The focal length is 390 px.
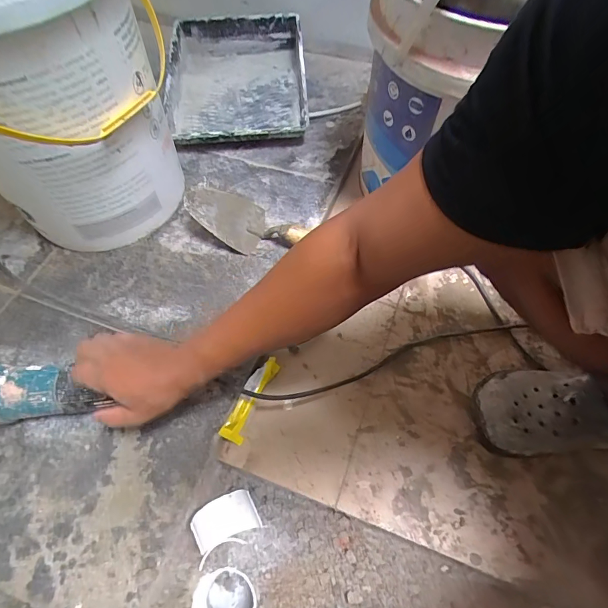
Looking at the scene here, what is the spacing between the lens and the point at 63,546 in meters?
0.431

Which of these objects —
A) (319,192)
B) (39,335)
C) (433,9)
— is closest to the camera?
(433,9)

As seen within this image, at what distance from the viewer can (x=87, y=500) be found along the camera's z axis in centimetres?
45.4

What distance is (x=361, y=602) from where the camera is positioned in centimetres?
46.3

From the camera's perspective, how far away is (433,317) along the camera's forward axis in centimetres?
59.9

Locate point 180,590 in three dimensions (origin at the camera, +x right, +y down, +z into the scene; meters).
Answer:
(-0.147, 0.342, 0.462)

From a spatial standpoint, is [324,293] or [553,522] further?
[553,522]

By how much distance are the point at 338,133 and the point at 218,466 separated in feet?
2.079

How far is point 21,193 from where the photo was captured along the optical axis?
0.512 meters

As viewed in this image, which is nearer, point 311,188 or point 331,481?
point 331,481

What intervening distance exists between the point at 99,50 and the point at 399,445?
57.5 cm

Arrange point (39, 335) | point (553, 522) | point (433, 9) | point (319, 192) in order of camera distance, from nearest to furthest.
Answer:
point (433, 9) < point (553, 522) < point (39, 335) < point (319, 192)

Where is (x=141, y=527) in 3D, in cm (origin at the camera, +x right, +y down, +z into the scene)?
(-18.4, 25.4, 43.9)

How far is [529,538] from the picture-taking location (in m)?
0.450

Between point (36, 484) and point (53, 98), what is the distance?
1.455 ft

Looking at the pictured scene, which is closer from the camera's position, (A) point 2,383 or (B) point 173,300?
(A) point 2,383

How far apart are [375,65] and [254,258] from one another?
0.332 meters

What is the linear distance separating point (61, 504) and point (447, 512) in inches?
18.01

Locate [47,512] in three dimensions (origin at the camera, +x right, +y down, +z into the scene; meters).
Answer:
(-0.297, 0.241, 0.448)

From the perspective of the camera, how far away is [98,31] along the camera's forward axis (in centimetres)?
40.0

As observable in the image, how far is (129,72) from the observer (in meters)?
0.469

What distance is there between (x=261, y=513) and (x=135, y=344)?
27.6 cm

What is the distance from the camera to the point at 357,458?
497 mm
